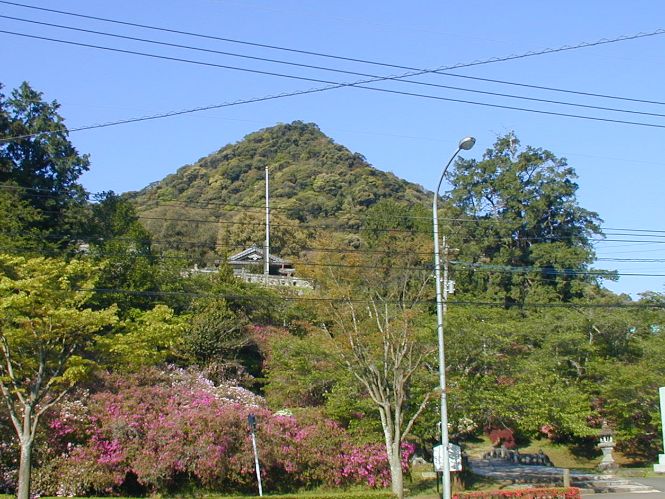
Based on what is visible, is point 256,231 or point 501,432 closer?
point 501,432

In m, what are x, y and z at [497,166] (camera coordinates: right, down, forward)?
(13.18, -6.64, 54.75)

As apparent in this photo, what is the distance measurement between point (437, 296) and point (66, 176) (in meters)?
29.0

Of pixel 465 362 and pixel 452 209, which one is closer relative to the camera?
pixel 465 362

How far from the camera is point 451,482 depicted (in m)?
24.5

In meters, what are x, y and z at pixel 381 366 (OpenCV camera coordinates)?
(1.72, 4.16, 24.05)

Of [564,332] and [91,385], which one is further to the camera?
[564,332]

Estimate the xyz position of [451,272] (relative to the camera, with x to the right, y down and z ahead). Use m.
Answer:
(8.82, 1.73, 50.83)

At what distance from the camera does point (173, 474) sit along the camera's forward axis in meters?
23.9

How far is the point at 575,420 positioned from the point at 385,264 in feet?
32.6

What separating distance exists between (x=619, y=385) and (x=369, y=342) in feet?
61.0

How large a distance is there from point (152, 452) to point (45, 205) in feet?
71.2

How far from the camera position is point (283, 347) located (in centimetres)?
3097

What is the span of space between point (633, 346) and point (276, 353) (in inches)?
867

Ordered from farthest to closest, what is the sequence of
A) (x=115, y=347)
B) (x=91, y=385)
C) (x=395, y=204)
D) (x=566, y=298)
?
(x=395, y=204) → (x=566, y=298) → (x=91, y=385) → (x=115, y=347)

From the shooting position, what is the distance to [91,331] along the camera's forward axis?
70.7 ft

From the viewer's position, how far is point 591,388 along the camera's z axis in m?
37.2

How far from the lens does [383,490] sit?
2544cm

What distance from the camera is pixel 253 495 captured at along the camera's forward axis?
2345 centimetres

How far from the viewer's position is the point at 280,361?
31.1m

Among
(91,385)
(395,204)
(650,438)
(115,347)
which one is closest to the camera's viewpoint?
(115,347)

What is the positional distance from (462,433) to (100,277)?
60.4 feet

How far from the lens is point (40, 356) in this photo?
21147 millimetres
